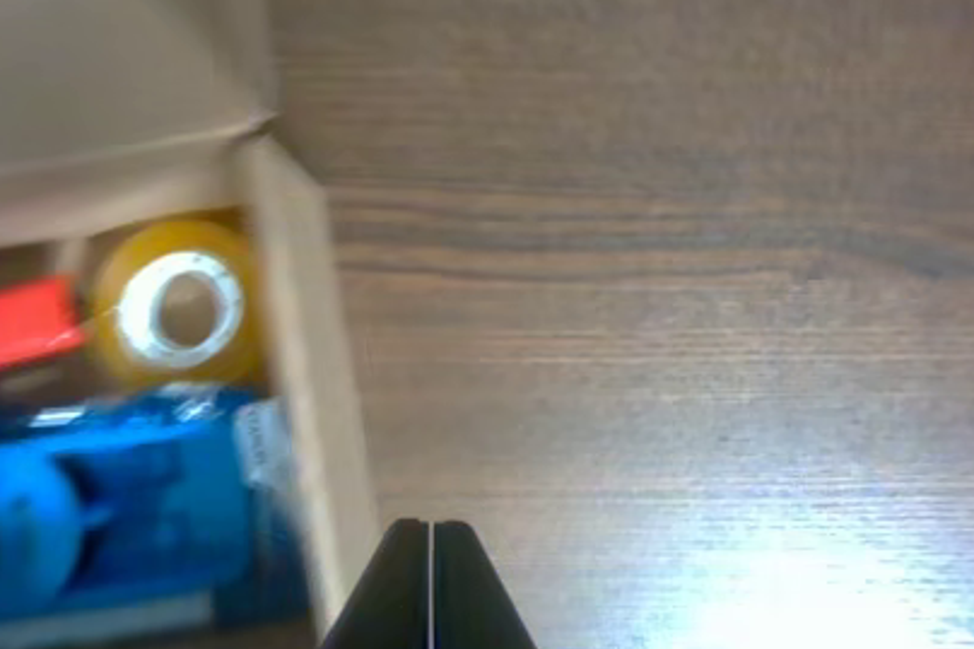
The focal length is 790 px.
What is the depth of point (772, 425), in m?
0.263
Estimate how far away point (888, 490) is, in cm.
26.4
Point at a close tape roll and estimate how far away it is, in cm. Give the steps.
Position in the image: (177, 290)
Edges: (171, 221), (178, 380)
Apparent size = √((178 - 171)² + (380 - 221)²) = 159 px
Physical size ≈ 4.9 cm
Depth = focal length × physical size / apparent size = 790 × 4.9 / 159 = 24.3 cm
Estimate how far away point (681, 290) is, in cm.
26.3
